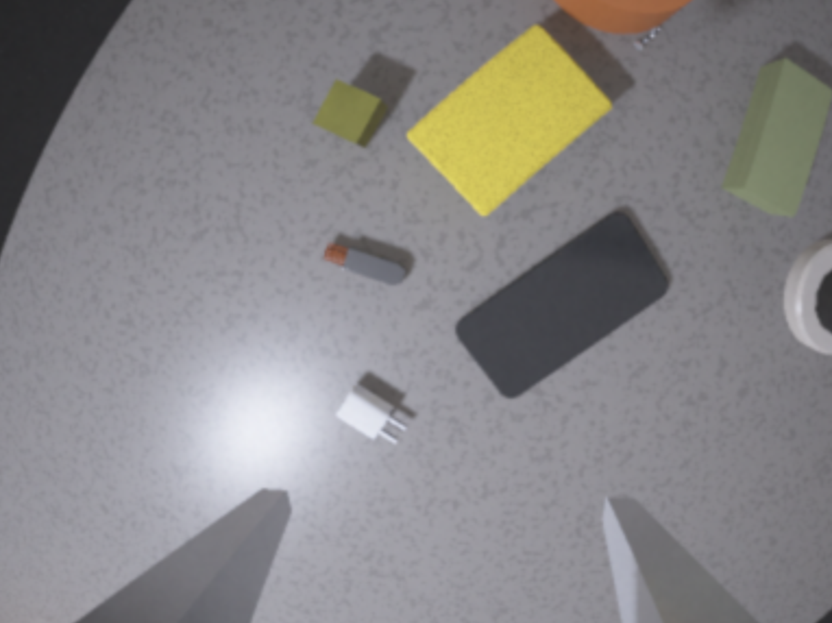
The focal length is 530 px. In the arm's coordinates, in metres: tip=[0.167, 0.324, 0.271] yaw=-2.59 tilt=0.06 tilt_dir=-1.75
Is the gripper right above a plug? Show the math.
Plug: pixel (366, 264)
Going straight down, the gripper lands at: (459, 296)
Offset right in the image ≈ -0.060 m
Offset up in the image ≈ 0.025 m
Image right, in the arm's axes = (cos(yaw), sin(yaw)) = (cos(-2.59), sin(-2.59)) = (-0.852, -0.524)
Image up, in the arm's axes = (-sin(yaw), cos(yaw)) = (0.524, -0.852)
Move = offset right × image right + offset up × image up = -0.060 × (-0.852, -0.524) + 0.025 × (0.524, -0.852) = (0.064, 0.010) m
Goal = tip + move = (0.167, 0.324) + (0.064, 0.010) = (0.231, 0.334) m
Length of the move = √(0.064² + 0.010²) = 0.065 m
Lined up (within 0.02 m)? 0.065 ≥ 0.02, so no
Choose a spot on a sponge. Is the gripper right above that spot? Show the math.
Sponge: pixel (510, 118)
Going straight down, the gripper lands at: (459, 296)
Offset right in the image ≈ 0.032 m
Offset up in the image ≈ 0.117 m
Image right, in the arm's axes = (cos(yaw), sin(yaw)) = (cos(-2.59), sin(-2.59)) = (-0.852, -0.524)
Image up, in the arm's axes = (-sin(yaw), cos(yaw)) = (0.524, -0.852)
Move = offset right × image right + offset up × image up = 0.032 × (-0.852, -0.524) + 0.117 × (0.524, -0.852) = (0.034, -0.116) m
Goal = tip + move = (0.167, 0.324) + (0.034, -0.116) = (0.201, 0.208) m
Length of the move = √(0.034² + (-0.116)²) = 0.121 m
Lined up (within 0.02 m)? 0.121 ≥ 0.02, so no
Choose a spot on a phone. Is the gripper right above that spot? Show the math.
Phone: pixel (563, 306)
Going straight down, the gripper lands at: (459, 296)
Offset right in the image ≈ 0.070 m
Offset up in the image ≈ -0.004 m
Image right, in the arm's axes = (cos(yaw), sin(yaw)) = (cos(-2.59), sin(-2.59)) = (-0.852, -0.524)
Image up, in the arm's axes = (-sin(yaw), cos(yaw)) = (0.524, -0.852)
Move = offset right × image right + offset up × image up = 0.070 × (-0.852, -0.524) + (-0.004) × (0.524, -0.852) = (-0.062, -0.033) m
Goal = tip + move = (0.167, 0.324) + (-0.062, -0.033) = (0.105, 0.291) m
Length of the move = √((-0.062)² + (-0.033)²) = 0.070 m
Lined up (within 0.02 m)? 0.070 ≥ 0.02, so no
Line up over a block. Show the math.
Block: pixel (351, 114)
Going straight down, the gripper lands at: (459, 296)
Offset right in the image ≈ -0.064 m
Offset up in the image ≈ 0.121 m
Image right, in the arm's axes = (cos(yaw), sin(yaw)) = (cos(-2.59), sin(-2.59)) = (-0.852, -0.524)
Image up, in the arm's axes = (-sin(yaw), cos(yaw)) = (0.524, -0.852)
Move = offset right × image right + offset up × image up = -0.064 × (-0.852, -0.524) + 0.121 × (0.524, -0.852) = (0.118, -0.070) m
Goal = tip + move = (0.167, 0.324) + (0.118, -0.070) = (0.285, 0.254) m
Length of the move = √(0.118² + (-0.070)²) = 0.137 m
Already lined up (within 0.02 m)? 0.137 ≥ 0.02, so no
